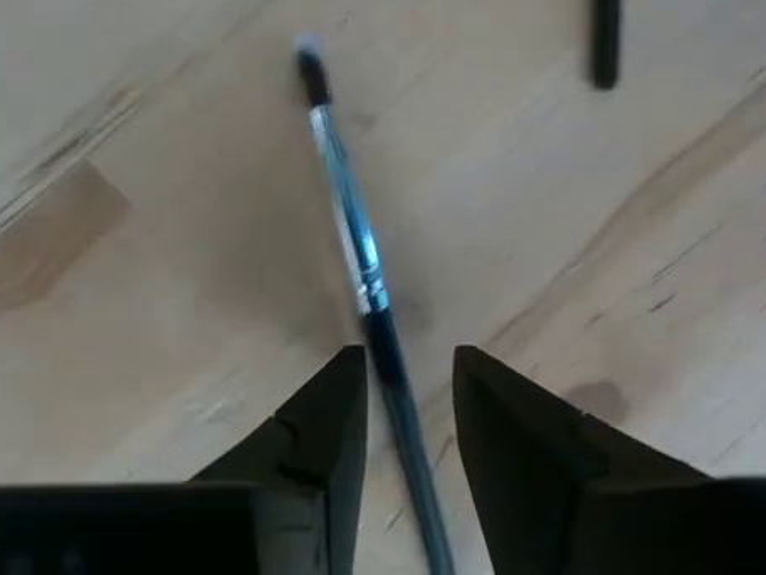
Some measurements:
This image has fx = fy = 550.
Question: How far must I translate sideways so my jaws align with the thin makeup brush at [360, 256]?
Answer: The horizontal offset in the image from the tool tip to the thin makeup brush at [360, 256] is 1.2 cm to the left.

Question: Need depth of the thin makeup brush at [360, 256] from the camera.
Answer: The camera is separated from the thin makeup brush at [360, 256] by 11.0 cm.

